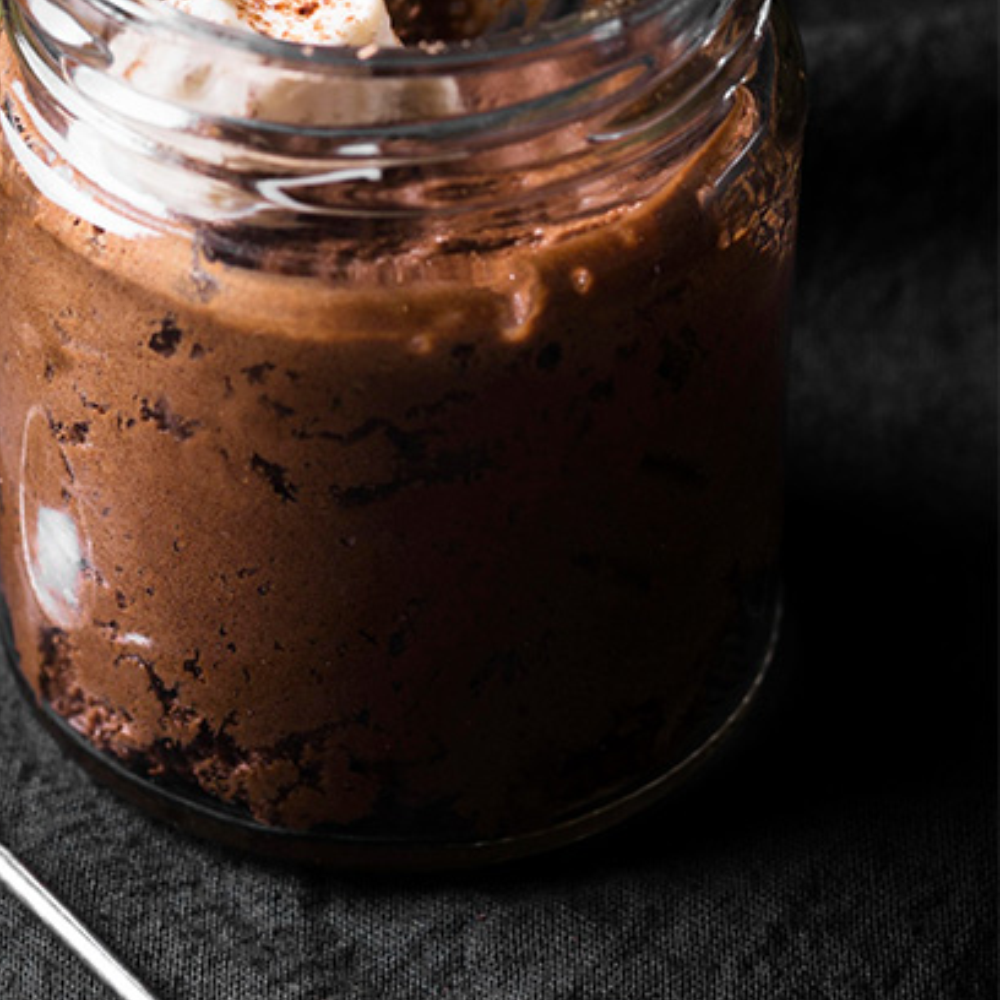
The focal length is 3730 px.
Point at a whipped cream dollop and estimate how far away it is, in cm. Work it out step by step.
Pixel: (292, 15)
Edges: (121, 35), (449, 82)
Apparent size = sqrt((449 - 121)**2 + (82 - 35)**2) = 331 px
Real size ~ 2.8 cm
Distance = focal length * real size / apparent size = 3730 * 2.8 / 331 = 31.6 cm
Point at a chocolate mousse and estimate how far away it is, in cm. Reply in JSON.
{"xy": [388, 444], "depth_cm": 30.0}
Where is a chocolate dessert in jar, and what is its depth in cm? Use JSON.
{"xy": [383, 263], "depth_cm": 29.6}
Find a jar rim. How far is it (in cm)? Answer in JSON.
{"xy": [439, 57], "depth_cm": 28.4}
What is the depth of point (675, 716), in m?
0.334
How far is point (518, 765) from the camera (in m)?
0.324
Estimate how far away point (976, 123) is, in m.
0.398
